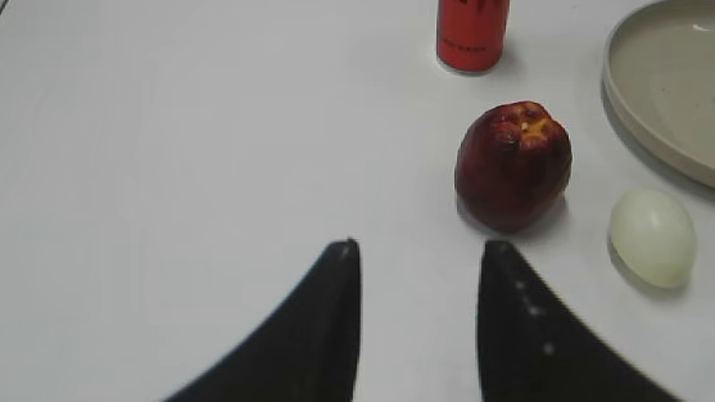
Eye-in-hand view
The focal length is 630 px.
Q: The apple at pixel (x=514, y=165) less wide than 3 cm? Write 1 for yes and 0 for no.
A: 0
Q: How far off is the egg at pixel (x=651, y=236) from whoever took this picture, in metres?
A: Looks like 0.335 m.
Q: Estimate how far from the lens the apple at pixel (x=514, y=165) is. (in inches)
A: Approximately 13.2 in.
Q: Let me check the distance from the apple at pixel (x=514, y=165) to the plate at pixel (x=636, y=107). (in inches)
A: Roughly 6.0 in in a straight line.
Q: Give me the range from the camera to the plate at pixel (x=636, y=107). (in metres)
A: I'd estimate 0.442 m.
